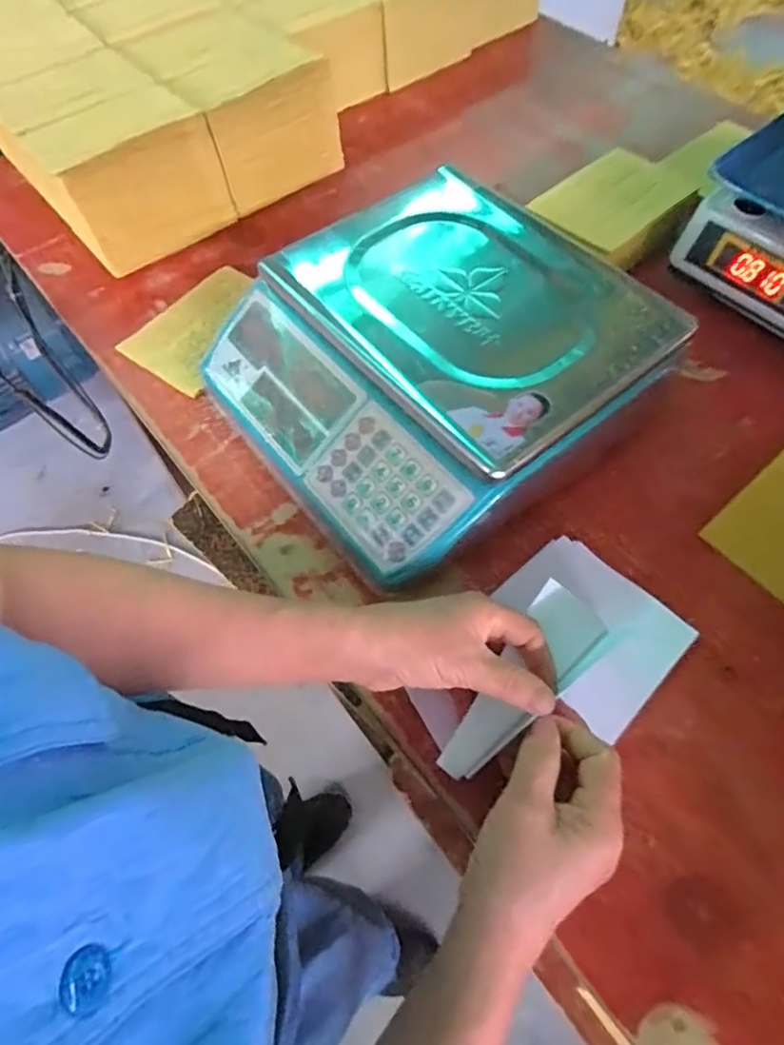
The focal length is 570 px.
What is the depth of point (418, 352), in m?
0.435
